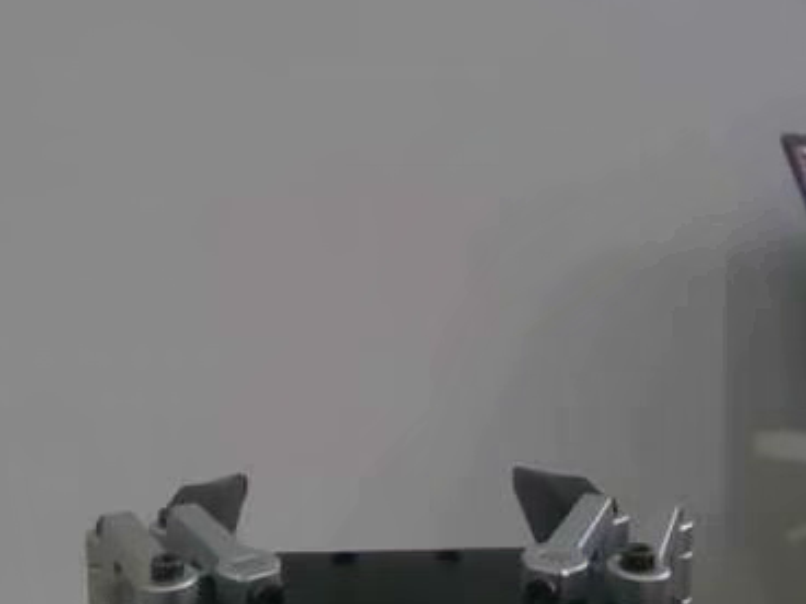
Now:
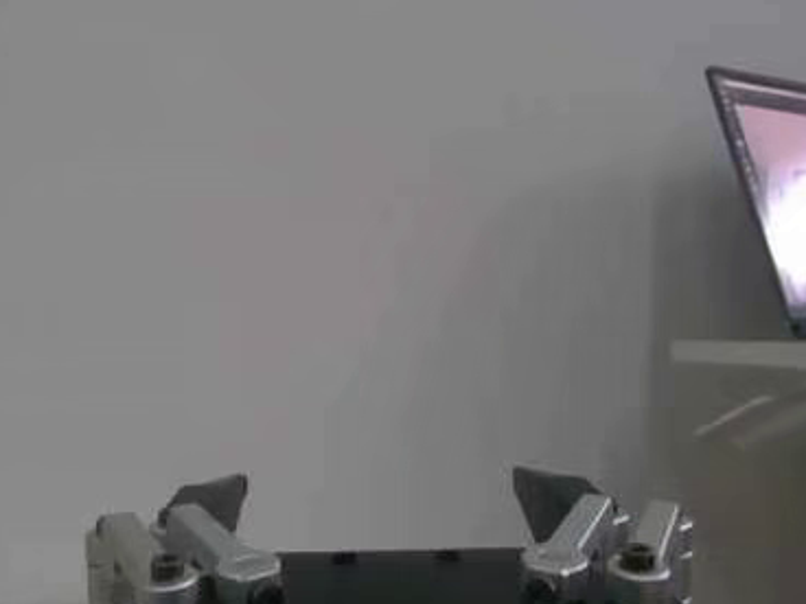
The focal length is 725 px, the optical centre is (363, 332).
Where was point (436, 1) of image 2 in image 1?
[490, 72]
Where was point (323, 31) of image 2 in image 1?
[373, 107]
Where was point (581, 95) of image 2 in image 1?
[645, 165]
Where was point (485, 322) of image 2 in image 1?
[547, 409]
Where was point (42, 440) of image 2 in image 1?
[76, 540]
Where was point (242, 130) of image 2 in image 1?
[289, 210]
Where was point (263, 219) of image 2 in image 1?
[311, 303]
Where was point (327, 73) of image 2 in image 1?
[377, 149]
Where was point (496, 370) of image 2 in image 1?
[560, 461]
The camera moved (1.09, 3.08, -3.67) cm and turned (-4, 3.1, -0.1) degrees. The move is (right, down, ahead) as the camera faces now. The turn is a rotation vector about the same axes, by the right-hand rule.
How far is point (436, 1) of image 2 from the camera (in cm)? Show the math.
Match in image 1: (490, 72)
Lens distortion: small
Corrected for the turn = (490, 72) rotated by (4, -3.1, 0.1) degrees = (453, 16)
Parallax in x = 453 − 436 = 17 px
Pixels from centre = 453 − 363 = 90 px
Depth = (focal length × move right − pixels from centre × move ahead) / parallax = (725 × 1.09 − 90 × (-3.67)) / 17 = (790.25 − (-330.3)) / 17 = 1120.55 / 17 = 65.9 cm
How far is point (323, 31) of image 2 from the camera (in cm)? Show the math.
Match in image 1: (373, 107)
Lens distortion: small
Corrected for the turn = (373, 107) rotated by (4, -3.1, 0.1) degrees = (334, 50)
Parallax in y = 50 − 31 = 19 px
Pixels from centre = 50 − 332 = -282 px
Depth = (focal length × move down − pixels from centre × move ahead) / parallax = (725 × 3.08 − (-282) × (-3.67)) / 19 = (2233 − 1034.94) / 19 = 1198.06 / 19 = 63.1 cm
